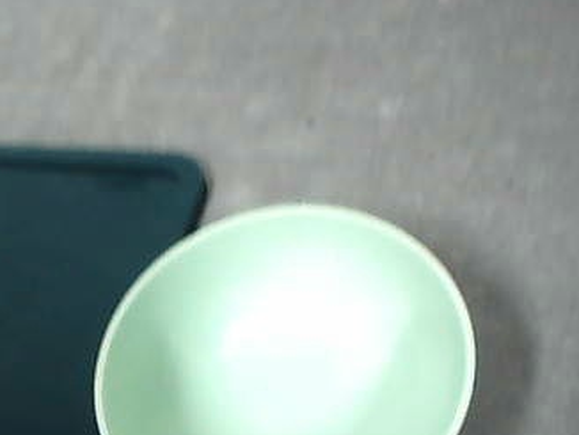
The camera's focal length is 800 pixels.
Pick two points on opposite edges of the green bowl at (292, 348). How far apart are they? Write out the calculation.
Actual size: about 13.5 cm
Edges: (99, 356), (472, 388)
Apparent size = sqrt((472 - 99)^2 + (388 - 356)^2) = 374 px
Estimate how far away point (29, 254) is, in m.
0.418
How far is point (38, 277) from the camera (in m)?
0.408
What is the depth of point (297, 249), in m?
0.332
